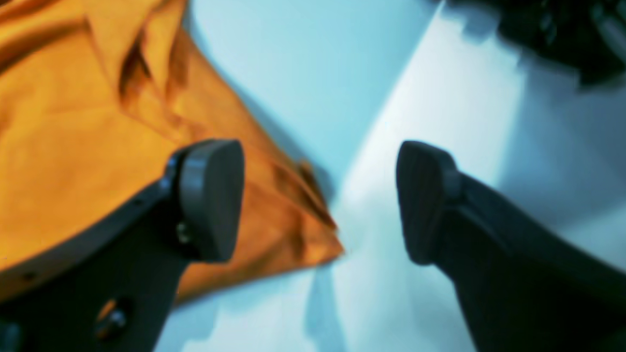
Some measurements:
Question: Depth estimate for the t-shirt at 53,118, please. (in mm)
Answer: 183 mm

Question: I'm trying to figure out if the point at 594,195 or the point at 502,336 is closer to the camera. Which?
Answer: the point at 502,336

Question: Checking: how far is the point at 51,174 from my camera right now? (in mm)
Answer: 178 mm

